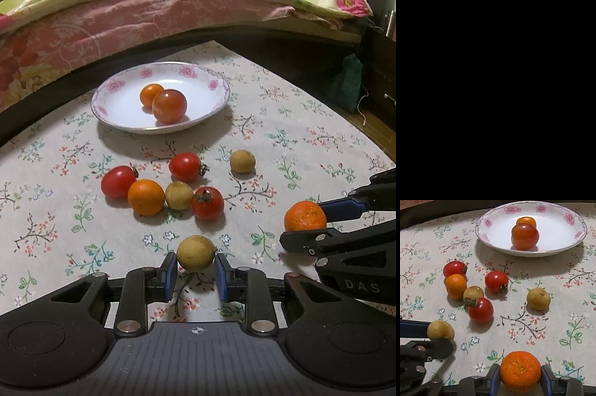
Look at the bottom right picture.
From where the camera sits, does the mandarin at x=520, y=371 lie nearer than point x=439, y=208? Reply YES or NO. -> YES
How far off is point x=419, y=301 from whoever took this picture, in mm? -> I'd say 249 millimeters.
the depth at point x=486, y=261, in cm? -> I'd estimate 28.0 centimeters.
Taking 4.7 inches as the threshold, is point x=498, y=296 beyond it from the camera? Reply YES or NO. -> YES
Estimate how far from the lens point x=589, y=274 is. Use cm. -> Estimated at 23.7 centimeters.
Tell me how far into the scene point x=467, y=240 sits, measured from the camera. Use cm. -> Approximately 32.7 centimeters.
